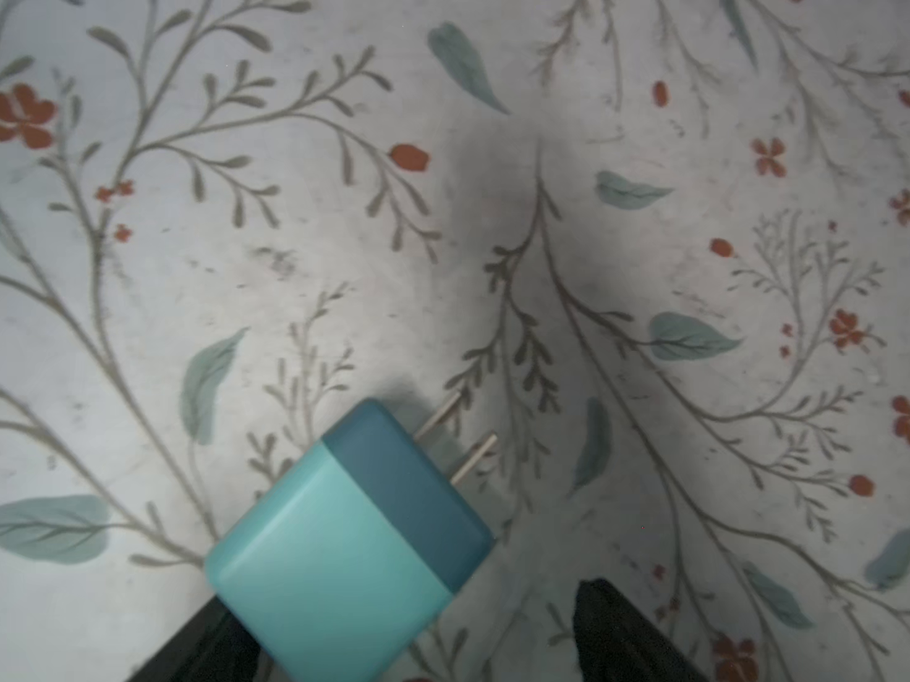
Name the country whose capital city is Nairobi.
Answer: Kenya
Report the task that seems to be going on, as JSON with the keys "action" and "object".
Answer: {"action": "grasping or holding", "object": "teal two-pronged plug"}
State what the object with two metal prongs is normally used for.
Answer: Plugging into a power outlet
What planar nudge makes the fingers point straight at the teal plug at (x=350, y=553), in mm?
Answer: left: 15; up: 25
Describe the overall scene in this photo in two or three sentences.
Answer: A two-tone teal block-shaped object with two thin metal prongs is near the bottom of the view, by the dark tips of a gripper. Behind it is a pale surface patterned with brown branches, blue-green leaves and small rust-red flowers. The image is slightly blurry, with shadows across the surface.
